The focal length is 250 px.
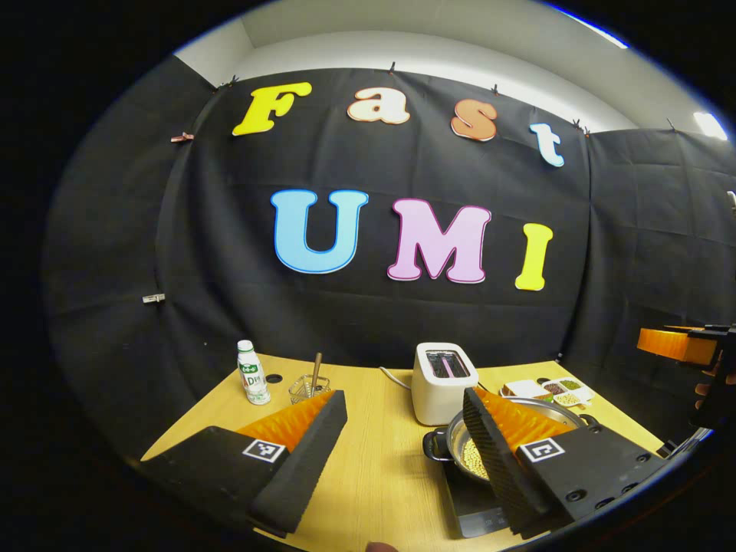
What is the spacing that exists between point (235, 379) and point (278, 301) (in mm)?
349

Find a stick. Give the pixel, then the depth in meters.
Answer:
(317, 366), 0.572 meters

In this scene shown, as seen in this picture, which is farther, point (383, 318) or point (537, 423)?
point (383, 318)

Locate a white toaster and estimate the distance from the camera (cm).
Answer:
(442, 381), 45.0 cm

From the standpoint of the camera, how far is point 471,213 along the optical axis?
797mm

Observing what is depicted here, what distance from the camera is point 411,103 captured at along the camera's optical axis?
0.733m

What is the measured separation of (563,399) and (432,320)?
556 millimetres

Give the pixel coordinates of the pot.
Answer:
(468, 454)

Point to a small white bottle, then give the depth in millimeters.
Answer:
[251,372], 497 millimeters

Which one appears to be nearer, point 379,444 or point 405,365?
point 379,444

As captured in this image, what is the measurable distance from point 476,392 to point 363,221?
0.745m

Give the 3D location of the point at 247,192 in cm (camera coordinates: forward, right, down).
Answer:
(77.7, -44.9, -33.5)

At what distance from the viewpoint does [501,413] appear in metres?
0.092

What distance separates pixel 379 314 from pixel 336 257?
270 mm

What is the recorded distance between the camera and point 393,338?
2.876 feet

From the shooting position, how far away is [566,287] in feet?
2.749

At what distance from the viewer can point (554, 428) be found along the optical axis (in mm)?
64

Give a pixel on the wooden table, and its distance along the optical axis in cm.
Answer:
(375, 461), 37.6 cm

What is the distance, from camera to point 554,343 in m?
0.885

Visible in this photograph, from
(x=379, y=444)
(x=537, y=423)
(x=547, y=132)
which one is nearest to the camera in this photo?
(x=537, y=423)

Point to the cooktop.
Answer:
(478, 507)

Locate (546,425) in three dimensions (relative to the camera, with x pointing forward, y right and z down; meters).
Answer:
(0.069, 0.076, 0.077)

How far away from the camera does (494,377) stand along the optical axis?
2.162ft
